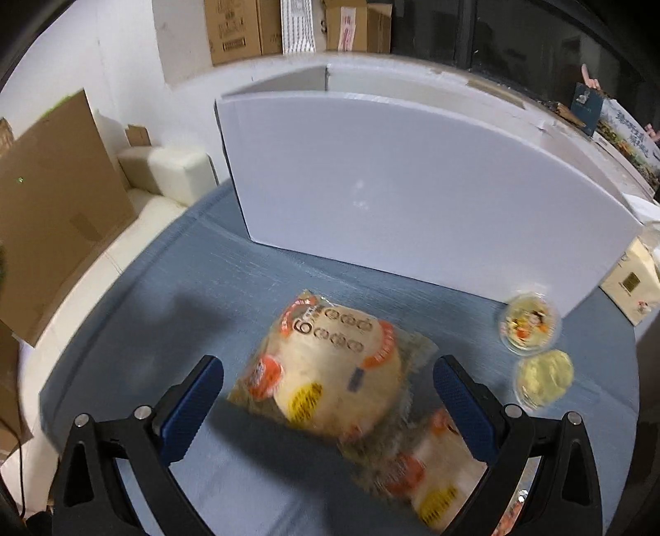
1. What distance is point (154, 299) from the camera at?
Relative to the camera, point (154, 299) sits at a depth of 171 millimeters.
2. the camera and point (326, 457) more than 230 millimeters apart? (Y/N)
N
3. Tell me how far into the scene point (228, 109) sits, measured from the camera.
The range from the camera to point (228, 109) is 109 millimeters.
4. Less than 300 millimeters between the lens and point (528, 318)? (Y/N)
Y
